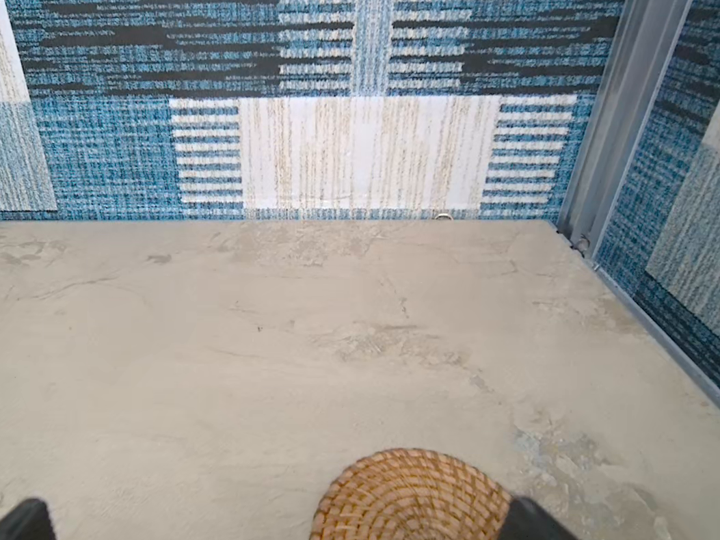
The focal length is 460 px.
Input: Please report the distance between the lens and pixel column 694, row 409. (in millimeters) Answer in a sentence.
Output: Looking through the camera, pixel column 694, row 409 is about 312 millimeters away.
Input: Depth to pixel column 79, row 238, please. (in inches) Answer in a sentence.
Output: Pixel column 79, row 238 sits 15.9 inches from the camera.
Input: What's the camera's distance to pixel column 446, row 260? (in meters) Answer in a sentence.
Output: From the lens, pixel column 446, row 260 is about 0.423 meters away.
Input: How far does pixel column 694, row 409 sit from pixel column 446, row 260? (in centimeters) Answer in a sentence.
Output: The distance from pixel column 446, row 260 to pixel column 694, row 409 is 18.4 centimeters.
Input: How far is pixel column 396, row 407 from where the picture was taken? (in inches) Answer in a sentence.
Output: The camera is separated from pixel column 396, row 407 by 11.2 inches.
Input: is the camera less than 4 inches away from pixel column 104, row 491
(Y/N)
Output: N
